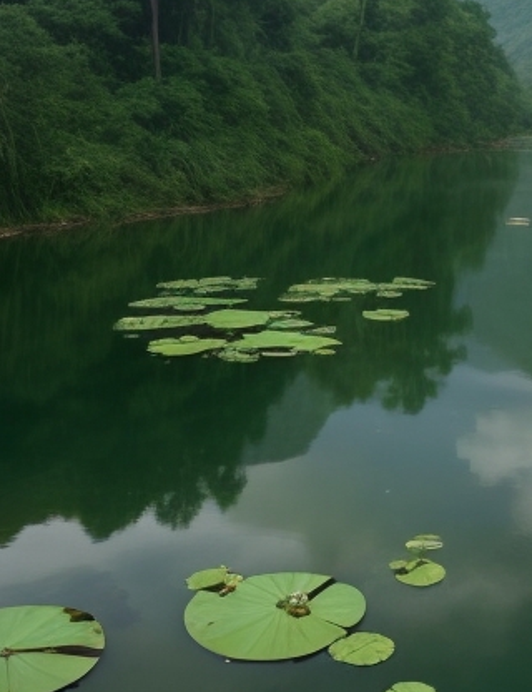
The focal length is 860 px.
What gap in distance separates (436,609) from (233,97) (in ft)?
67.4

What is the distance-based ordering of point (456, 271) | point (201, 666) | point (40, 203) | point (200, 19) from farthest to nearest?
point (200, 19), point (40, 203), point (456, 271), point (201, 666)

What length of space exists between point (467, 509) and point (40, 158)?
13.0 metres

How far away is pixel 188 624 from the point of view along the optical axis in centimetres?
364

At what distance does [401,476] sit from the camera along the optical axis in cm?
529

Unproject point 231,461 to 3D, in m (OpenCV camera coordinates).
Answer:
(-0.22, 0.76, 5.72)

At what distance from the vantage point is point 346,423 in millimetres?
6359

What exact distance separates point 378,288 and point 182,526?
6.38 m

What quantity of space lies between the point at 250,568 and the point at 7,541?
1377 millimetres

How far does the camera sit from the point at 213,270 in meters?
12.0

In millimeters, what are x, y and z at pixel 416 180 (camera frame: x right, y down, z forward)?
(4328, -4721, 24650)

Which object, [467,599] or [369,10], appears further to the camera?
[369,10]

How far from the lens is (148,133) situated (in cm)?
1943

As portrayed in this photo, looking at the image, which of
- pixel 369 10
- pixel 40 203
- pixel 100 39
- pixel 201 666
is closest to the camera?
pixel 201 666

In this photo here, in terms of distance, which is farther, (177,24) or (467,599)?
(177,24)

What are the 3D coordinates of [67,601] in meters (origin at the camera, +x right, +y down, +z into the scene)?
(-0.90, 1.16, 3.99)

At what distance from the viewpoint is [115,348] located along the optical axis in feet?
27.4

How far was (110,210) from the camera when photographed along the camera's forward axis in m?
16.7

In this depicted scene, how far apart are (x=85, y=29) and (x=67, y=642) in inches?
738

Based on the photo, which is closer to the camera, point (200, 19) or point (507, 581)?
point (507, 581)

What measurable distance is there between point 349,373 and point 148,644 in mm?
4201

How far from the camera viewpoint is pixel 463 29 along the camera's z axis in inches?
1738

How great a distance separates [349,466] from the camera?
5514 mm
